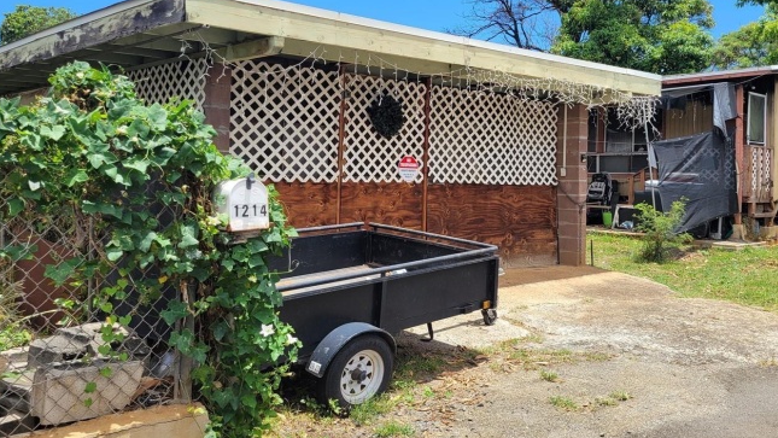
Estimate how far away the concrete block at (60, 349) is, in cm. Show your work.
Edges: (27, 358), (86, 345)
True span ≈ 26.6 cm
Span in the image = √((86 - 27)² + (358 - 345)²) = 60 px
Focal length ≈ 660 px
Depth = focal length × true span / span in the image = 660 × 26.6 / 60 = 292.6 cm
